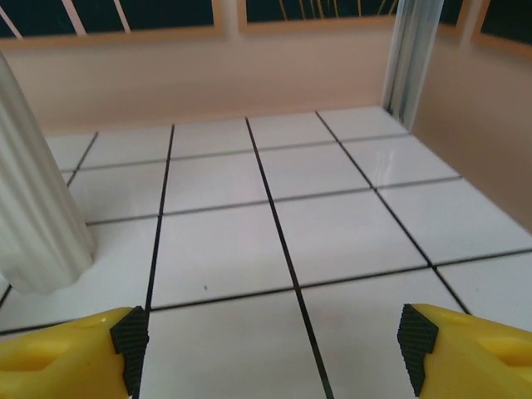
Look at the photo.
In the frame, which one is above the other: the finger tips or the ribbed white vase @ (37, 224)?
the ribbed white vase @ (37, 224)

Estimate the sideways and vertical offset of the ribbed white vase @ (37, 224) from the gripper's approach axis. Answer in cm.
14.1 centimetres left, then 2.8 centimetres down

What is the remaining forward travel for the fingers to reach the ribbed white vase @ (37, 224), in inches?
~4.0 inches

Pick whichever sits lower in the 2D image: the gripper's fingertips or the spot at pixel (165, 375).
the spot at pixel (165, 375)

